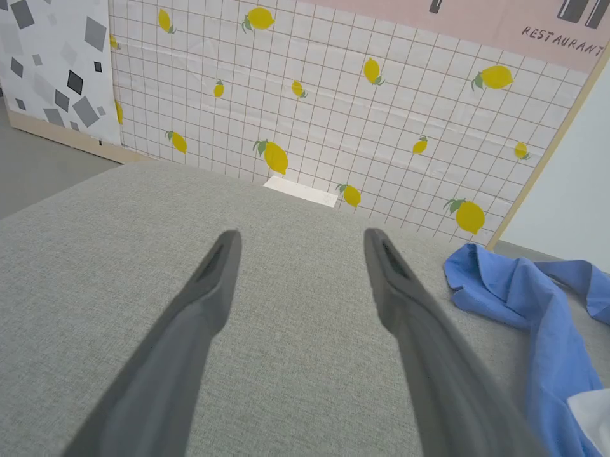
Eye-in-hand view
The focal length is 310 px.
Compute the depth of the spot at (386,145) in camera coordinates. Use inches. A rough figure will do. 34 inches.
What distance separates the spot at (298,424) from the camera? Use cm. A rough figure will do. 20 centimetres.
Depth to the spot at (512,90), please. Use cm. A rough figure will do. 74 centimetres.
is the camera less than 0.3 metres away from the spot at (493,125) No.
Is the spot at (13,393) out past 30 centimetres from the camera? No.
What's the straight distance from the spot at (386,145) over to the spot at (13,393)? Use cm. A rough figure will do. 87 centimetres.
